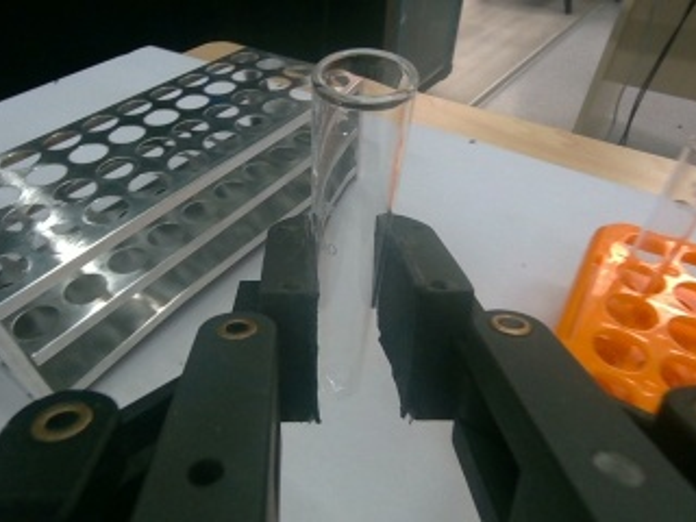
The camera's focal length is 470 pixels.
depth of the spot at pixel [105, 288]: 0.201 metres
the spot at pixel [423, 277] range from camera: 0.077 metres
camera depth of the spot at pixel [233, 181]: 0.259 metres
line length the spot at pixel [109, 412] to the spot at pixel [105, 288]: 0.164 metres
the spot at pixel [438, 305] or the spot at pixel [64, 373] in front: the spot at pixel [438, 305]
